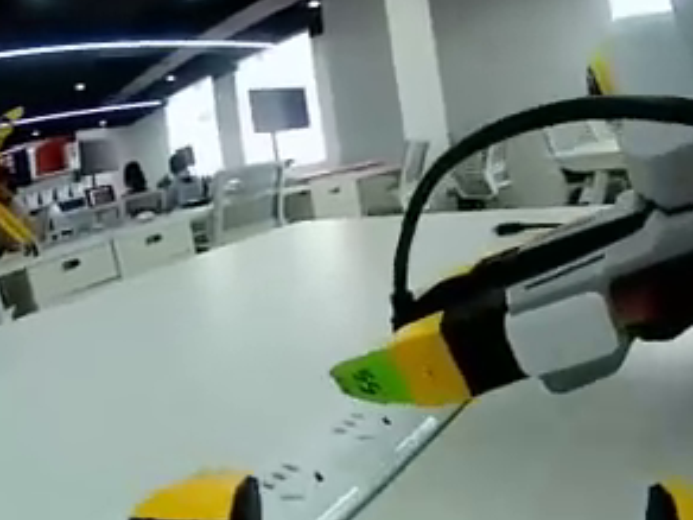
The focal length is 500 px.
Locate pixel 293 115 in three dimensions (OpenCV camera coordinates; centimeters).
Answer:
(-44.5, -112.7, 384.6)

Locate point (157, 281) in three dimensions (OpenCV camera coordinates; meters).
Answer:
(-0.256, 0.030, 0.645)

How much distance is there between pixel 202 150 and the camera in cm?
618.3

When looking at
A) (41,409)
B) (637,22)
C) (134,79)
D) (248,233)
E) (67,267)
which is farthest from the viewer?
(134,79)

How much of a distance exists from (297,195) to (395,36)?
5.903 feet

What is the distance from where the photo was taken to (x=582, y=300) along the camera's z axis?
131mm

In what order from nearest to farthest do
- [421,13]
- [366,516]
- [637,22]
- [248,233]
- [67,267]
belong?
[637,22] < [366,516] < [67,267] < [248,233] < [421,13]

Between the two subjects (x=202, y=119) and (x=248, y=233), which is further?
(x=202, y=119)

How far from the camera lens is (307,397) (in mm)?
252

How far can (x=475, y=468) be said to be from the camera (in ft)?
0.556

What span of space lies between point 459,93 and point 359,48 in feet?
4.828

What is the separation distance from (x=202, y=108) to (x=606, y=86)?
652.2cm

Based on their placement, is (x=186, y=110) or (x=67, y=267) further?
(x=186, y=110)

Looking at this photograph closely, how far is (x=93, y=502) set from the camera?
0.180 meters

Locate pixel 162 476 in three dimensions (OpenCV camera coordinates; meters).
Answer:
(-0.084, 0.093, 0.196)

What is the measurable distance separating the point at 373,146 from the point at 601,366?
4.072 metres

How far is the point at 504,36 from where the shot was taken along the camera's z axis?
439.5 cm

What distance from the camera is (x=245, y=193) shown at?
2.415 metres

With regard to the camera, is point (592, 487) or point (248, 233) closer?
point (592, 487)

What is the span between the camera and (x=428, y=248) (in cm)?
54.8

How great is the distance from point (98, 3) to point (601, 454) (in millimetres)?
4762

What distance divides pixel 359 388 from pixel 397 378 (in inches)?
0.76

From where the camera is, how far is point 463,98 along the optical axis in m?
4.883
